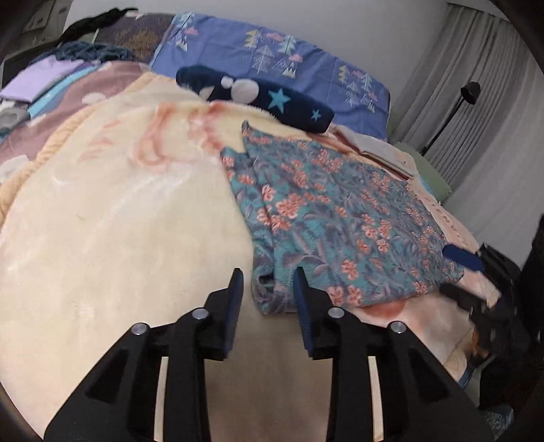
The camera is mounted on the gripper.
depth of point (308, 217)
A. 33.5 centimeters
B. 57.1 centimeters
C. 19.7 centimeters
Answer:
C. 19.7 centimeters
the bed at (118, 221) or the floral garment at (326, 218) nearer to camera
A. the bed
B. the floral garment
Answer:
A. the bed
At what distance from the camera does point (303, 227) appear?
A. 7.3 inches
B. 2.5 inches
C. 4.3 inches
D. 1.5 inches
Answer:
A. 7.3 inches
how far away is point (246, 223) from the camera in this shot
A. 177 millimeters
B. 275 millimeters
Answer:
A. 177 millimeters
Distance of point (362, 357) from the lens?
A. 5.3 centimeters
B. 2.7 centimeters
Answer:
A. 5.3 centimeters
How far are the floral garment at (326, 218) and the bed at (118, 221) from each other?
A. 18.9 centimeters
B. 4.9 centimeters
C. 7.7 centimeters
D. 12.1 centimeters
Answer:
A. 18.9 centimeters
